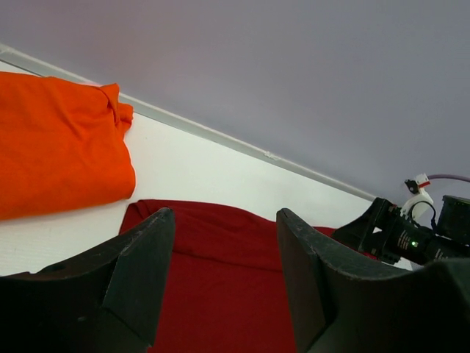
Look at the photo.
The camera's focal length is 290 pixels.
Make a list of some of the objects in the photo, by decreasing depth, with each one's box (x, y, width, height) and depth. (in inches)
dark red cloth: [120, 200, 175, 153], 18.3 in
orange cloth: [0, 72, 135, 147], 14.7 in

